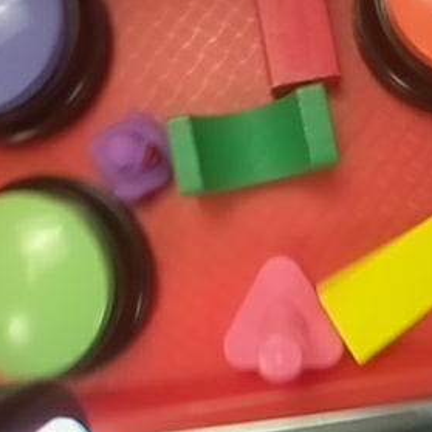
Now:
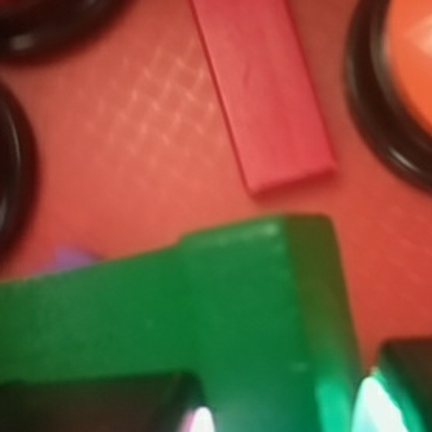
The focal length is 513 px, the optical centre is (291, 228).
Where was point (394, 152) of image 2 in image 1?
[385, 68]
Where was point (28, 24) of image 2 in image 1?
out of view
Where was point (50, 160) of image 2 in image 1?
[122, 47]
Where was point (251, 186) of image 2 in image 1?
[274, 83]
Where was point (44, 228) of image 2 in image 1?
[111, 98]
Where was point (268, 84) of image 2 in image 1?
[296, 5]
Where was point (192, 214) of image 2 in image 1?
[226, 100]
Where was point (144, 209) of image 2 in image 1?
[190, 92]
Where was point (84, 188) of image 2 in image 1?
[146, 71]
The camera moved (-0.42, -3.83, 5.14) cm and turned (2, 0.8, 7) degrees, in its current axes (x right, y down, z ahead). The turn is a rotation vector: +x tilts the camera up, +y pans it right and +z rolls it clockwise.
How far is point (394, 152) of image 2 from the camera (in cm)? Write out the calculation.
Match in image 1: (385, 68)
Lens distortion: small
With the camera's turn undone = (385, 68) rotated by (-2, -0.8, -7) degrees = (358, 78)
Disparity in y = 78 − 152 = -74 px
Pixels from centre = 78 − 228 = -150 px
Depth = (focal length × move down − pixels from centre × move ahead) ÷ disparity = (513 × (-3.83) − (-150) × 5.14) ÷ (-74) = (-1964.79 − (-771)) ÷ (-74) = -1193.79 ÷ (-74) = 16.1 cm
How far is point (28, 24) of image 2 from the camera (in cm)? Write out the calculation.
Match in image 1: out of view, so can't triangulate
Depth ≈ 15.5 cm
